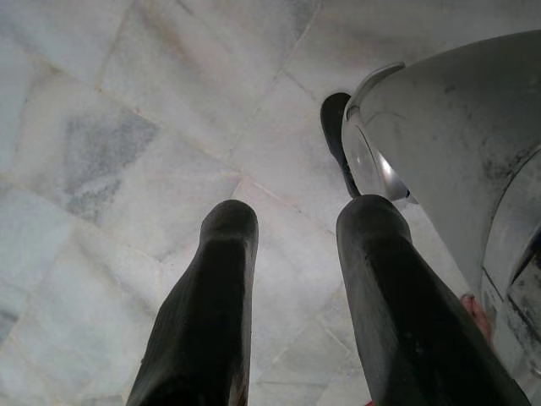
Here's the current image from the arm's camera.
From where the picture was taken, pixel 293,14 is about 53 cm away.
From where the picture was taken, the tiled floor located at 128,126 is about 59 cm away.
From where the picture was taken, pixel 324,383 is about 68 cm away.
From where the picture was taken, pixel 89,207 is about 64 cm away.
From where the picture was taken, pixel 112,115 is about 59 cm away.
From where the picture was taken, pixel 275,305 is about 65 cm away.
